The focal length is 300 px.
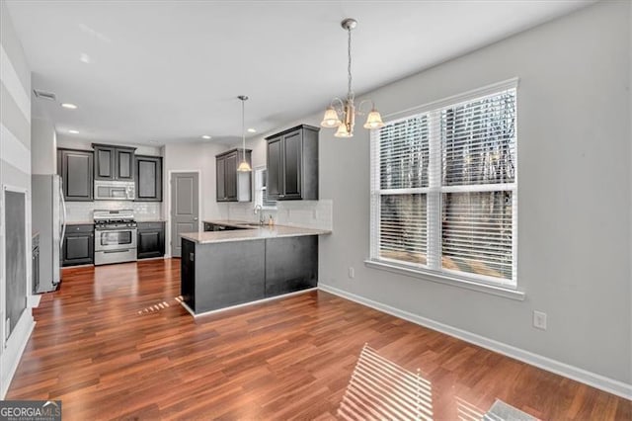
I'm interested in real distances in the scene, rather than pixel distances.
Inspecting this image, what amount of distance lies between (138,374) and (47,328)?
1588mm

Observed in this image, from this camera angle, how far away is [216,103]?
420cm

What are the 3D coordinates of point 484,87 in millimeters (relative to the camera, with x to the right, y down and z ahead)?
(1473, -1075, 2664)

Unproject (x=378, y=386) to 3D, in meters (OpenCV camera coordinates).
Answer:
(0.43, 1.22, 2.11)

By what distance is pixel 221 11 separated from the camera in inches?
86.0

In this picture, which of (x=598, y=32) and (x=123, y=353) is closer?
(x=598, y=32)

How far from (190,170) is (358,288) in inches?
203

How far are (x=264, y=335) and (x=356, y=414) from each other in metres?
1.32

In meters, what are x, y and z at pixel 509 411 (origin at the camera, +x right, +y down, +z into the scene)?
(1.18, 1.22, 1.86)

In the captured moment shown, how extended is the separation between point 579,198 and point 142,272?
20.4 feet

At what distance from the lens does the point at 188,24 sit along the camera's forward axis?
2.34m

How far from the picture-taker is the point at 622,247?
2004mm

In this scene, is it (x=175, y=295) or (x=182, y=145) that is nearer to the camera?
(x=175, y=295)

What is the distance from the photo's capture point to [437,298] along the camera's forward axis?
3045 mm

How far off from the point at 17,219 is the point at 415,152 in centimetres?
367

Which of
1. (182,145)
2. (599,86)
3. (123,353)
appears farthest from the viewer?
(182,145)

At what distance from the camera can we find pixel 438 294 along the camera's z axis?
304 cm

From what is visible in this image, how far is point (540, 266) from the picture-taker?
2367 mm

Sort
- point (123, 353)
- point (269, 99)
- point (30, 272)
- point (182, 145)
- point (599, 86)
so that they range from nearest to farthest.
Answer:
point (599, 86), point (123, 353), point (30, 272), point (269, 99), point (182, 145)

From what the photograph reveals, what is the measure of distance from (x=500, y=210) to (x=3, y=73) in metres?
3.84

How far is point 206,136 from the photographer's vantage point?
250 inches

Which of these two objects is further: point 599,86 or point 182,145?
point 182,145

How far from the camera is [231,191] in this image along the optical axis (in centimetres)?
644
